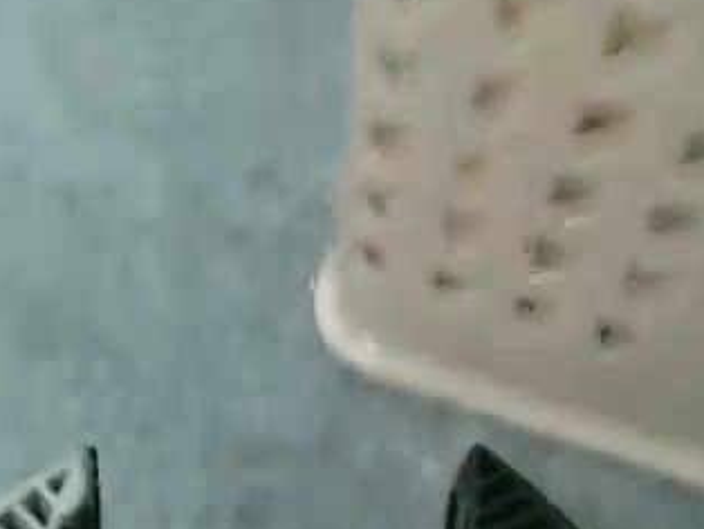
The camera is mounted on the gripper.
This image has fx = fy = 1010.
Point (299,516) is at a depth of 7.2 in.
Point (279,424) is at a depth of 7.6 in.
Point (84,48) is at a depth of 9.6 in.
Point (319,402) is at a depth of 7.7 in.
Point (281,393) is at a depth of 7.7 in.
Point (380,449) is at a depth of 7.5 in.
